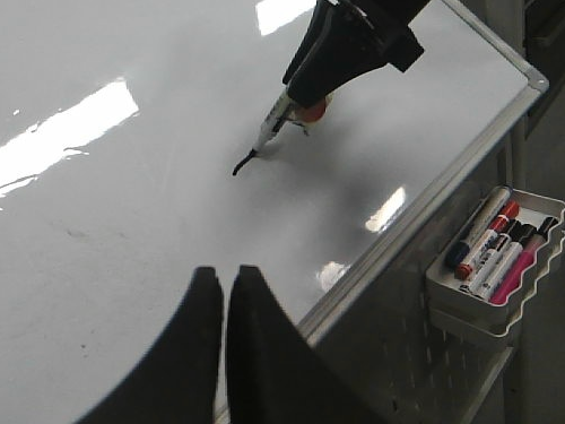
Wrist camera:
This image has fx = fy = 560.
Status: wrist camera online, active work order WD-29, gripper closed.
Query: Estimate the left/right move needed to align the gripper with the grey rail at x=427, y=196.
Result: 17.9 cm right
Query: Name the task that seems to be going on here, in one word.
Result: Drawing
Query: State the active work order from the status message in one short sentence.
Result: The active work order is WD-29.
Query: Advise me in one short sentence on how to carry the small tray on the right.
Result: Keep it level so the pens inside don't roll out.
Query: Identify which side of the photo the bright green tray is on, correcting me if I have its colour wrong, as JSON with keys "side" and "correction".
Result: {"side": "right", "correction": "The tray is pale off-white, not bright green."}
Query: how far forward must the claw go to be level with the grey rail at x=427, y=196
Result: About 33.8 cm
